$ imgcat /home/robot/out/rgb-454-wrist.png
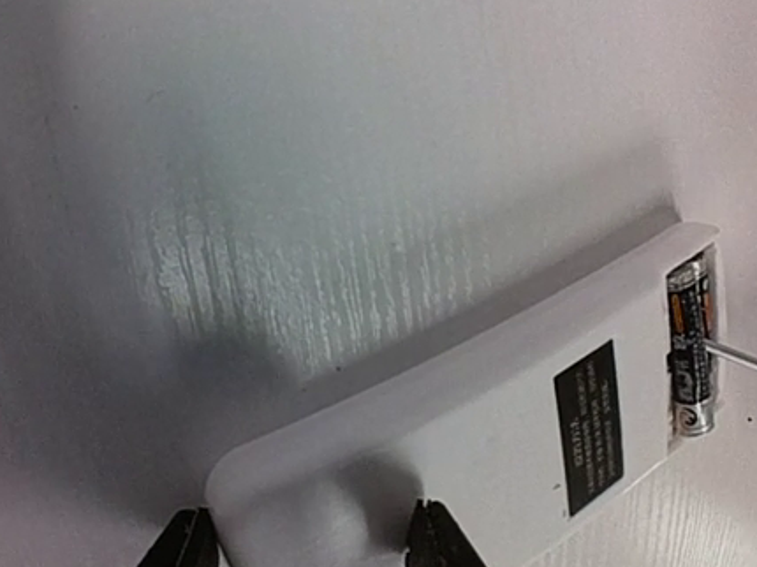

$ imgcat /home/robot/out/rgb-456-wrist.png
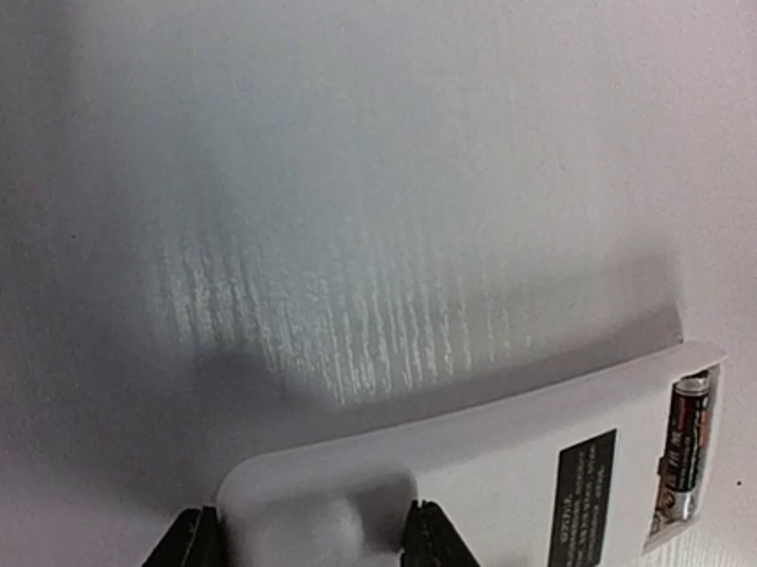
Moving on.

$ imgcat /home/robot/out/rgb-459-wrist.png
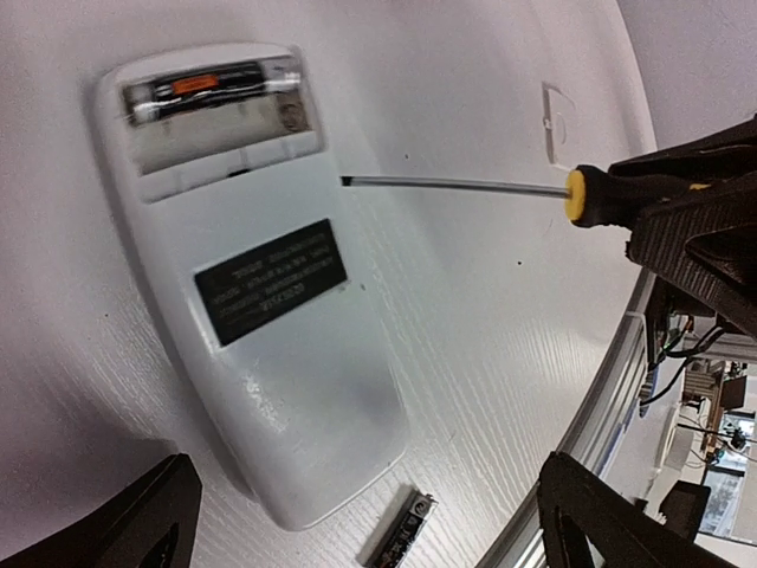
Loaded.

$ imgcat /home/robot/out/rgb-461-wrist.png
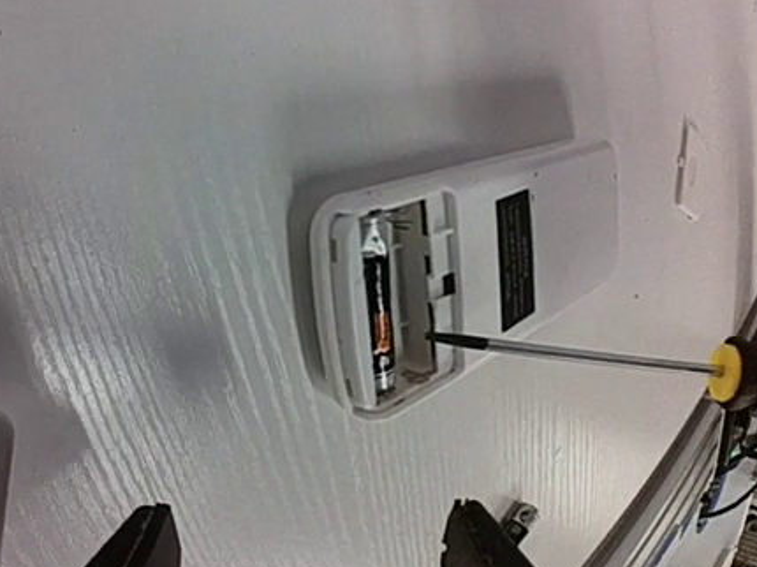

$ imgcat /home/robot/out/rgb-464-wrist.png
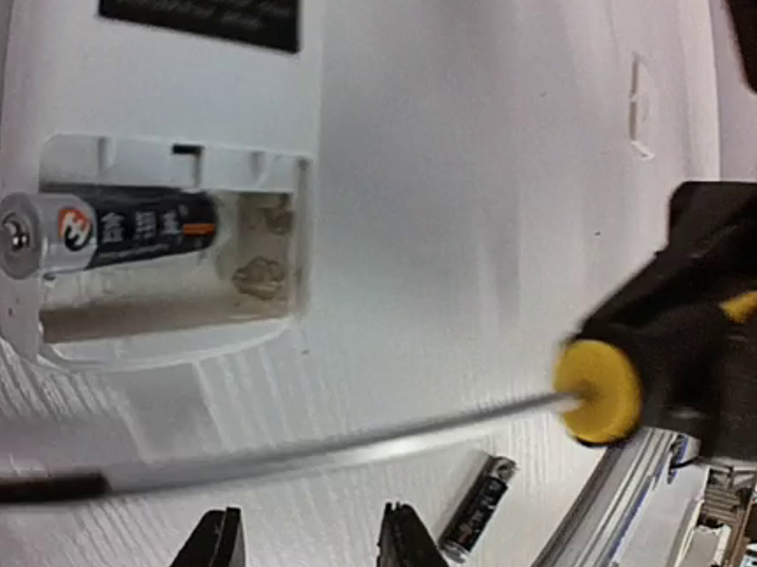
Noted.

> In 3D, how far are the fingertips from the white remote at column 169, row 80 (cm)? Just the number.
7.7
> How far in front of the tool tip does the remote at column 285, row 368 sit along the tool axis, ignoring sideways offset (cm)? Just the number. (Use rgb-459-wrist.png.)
1.5
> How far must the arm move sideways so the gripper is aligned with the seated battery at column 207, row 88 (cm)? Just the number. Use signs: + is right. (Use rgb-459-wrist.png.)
-3.7
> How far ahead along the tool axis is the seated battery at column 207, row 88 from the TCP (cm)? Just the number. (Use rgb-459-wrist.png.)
3.0
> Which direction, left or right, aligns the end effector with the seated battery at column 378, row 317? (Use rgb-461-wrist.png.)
right
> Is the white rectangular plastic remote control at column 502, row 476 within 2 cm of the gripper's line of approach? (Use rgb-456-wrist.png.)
No.
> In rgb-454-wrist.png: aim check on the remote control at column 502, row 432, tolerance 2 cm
No.
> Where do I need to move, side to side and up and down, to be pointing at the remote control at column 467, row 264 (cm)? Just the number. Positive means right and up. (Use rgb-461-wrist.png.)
(3.9, 1.7)
